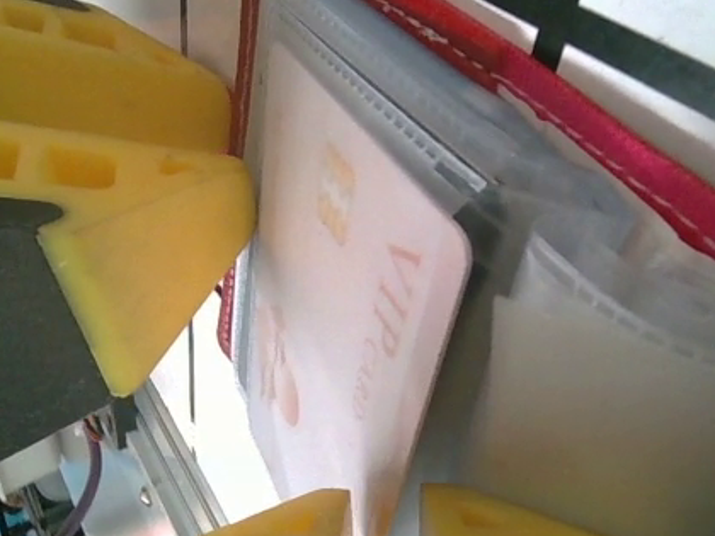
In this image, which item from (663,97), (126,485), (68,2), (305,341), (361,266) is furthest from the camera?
(126,485)

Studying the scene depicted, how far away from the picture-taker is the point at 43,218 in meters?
0.086

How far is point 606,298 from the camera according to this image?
0.063 m

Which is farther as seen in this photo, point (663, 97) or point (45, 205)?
point (45, 205)

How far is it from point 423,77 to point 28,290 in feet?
0.191

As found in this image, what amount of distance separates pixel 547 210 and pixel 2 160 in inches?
3.03

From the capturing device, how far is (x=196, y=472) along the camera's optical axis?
0.255 metres

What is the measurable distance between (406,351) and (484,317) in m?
0.010

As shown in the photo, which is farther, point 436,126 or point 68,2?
point 68,2

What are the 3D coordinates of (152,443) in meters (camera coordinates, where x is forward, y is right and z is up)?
(0.308, -0.094, -0.080)

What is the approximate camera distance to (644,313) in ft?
0.201

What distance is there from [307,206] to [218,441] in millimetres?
140

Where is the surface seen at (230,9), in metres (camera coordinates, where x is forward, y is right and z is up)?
(0.131, -0.025, 0.050)

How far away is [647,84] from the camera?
0.062 meters

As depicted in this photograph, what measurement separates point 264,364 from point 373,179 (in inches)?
2.31

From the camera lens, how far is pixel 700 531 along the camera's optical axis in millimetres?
64

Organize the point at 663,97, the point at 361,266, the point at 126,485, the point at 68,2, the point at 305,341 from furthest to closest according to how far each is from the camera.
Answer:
the point at 126,485
the point at 68,2
the point at 305,341
the point at 361,266
the point at 663,97

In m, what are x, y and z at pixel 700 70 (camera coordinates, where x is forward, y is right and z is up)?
(0.058, 0.030, 0.017)

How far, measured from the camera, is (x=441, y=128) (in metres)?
0.074

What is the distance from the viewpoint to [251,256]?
4.97 inches

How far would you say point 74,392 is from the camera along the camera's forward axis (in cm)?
10.4

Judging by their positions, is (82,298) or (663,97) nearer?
(663,97)

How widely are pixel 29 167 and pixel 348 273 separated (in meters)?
0.046
